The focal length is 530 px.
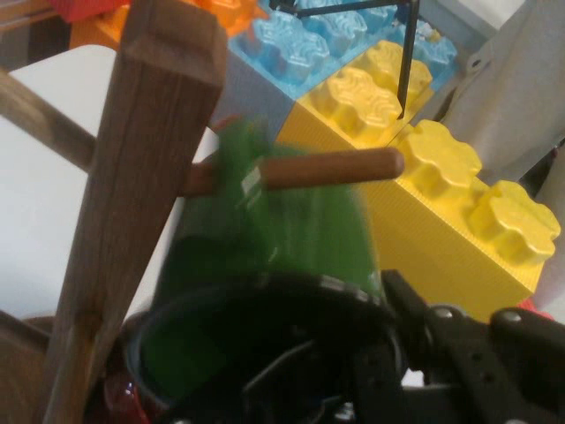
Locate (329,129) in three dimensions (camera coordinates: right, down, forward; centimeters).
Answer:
(7.0, -12.4, 80.8)

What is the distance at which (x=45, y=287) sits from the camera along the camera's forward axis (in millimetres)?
394

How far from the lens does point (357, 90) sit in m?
0.835

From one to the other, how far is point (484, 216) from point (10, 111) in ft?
2.461

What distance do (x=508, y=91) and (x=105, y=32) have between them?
2.020ft

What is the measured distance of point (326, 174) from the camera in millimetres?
146

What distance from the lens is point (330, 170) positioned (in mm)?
145

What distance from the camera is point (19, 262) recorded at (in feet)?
1.305

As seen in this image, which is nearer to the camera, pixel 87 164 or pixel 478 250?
pixel 87 164

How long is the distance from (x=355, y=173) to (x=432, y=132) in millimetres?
730

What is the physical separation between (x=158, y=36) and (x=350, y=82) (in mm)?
761

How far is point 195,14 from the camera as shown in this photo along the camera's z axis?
0.118m

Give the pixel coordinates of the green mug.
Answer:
(282,230)

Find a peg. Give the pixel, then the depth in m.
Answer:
(340, 169), 0.145 m

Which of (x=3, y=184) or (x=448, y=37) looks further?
(x=448, y=37)

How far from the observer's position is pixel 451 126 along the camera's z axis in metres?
0.920

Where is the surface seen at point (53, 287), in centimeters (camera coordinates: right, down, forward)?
(-16.9, 5.6, 39.7)

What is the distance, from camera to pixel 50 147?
0.136 m

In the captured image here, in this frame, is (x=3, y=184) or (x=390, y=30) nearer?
(x=3, y=184)
